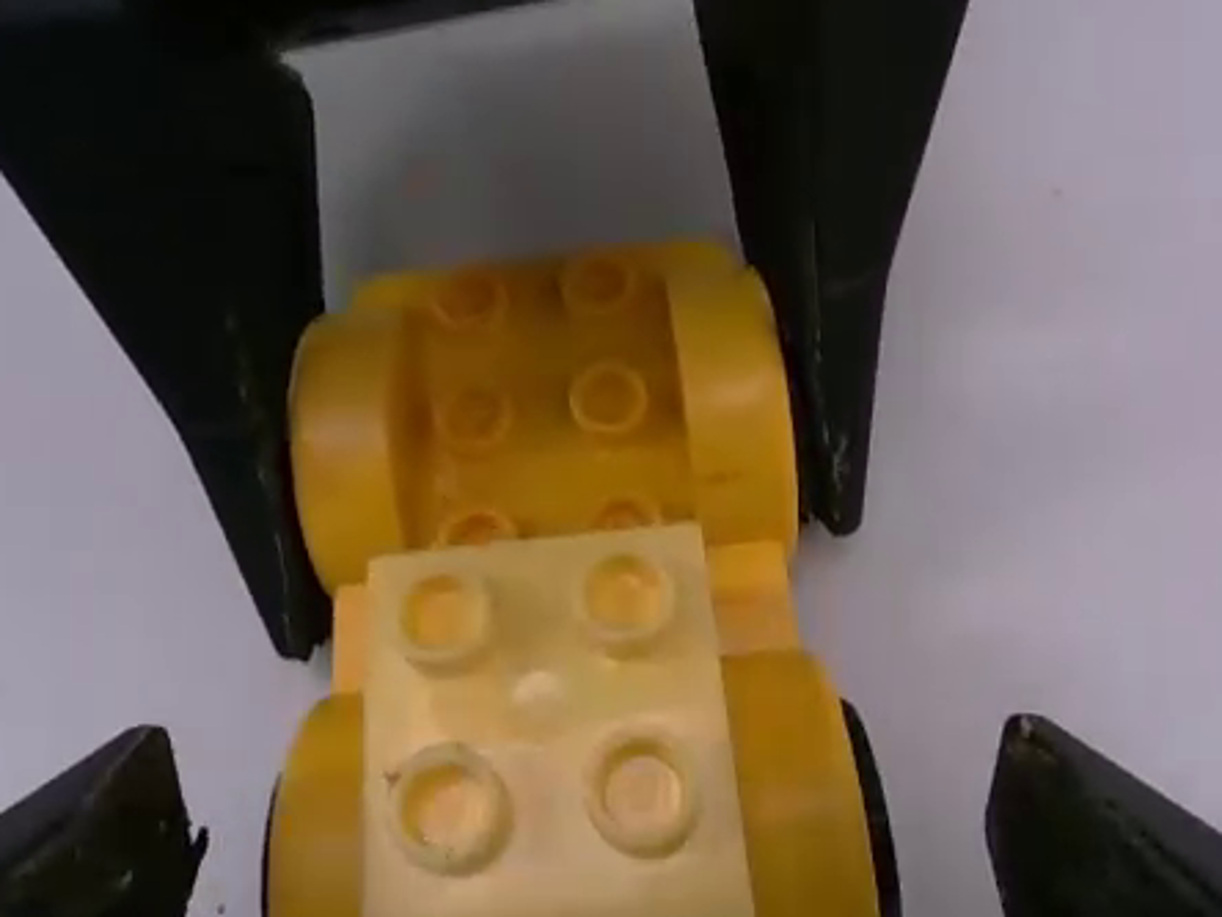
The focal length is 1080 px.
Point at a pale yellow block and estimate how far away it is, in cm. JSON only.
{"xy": [568, 899], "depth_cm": 8.9}
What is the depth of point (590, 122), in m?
0.176
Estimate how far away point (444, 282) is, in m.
0.135
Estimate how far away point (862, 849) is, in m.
0.095
